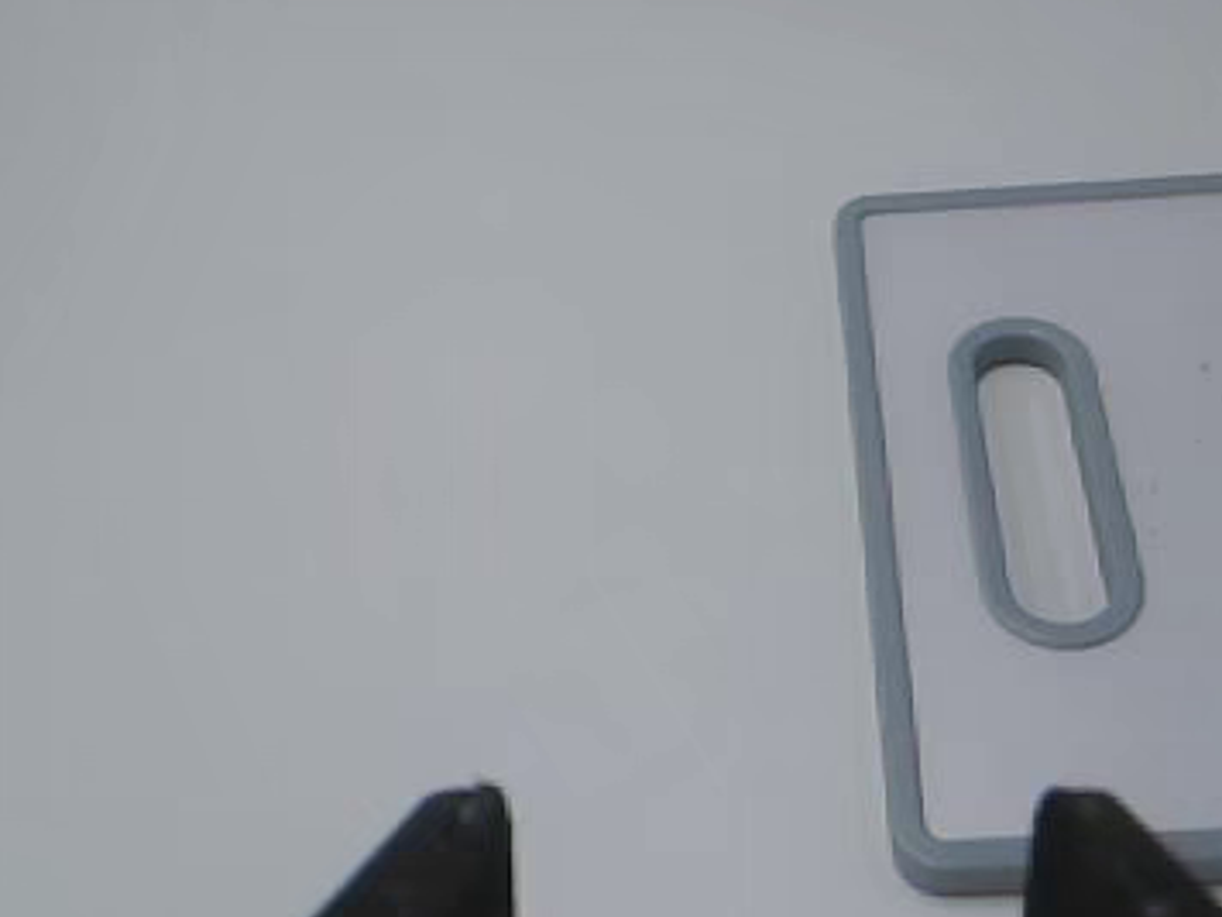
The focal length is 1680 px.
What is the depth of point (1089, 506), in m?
0.439
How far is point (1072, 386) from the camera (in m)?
0.464
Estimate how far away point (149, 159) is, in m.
0.561
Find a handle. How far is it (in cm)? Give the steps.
Position in the image: (1014, 341)
Endpoints: (969, 498), (1117, 469)
Size in pixels = sqrt((1117 - 969)**2 + (498 - 469)**2) = 151 px
Real size ~ 4.0 cm
Distance from the camera = focal length * real size / size in pixels = 1680 * 4.0 / 151 = 44.5 cm
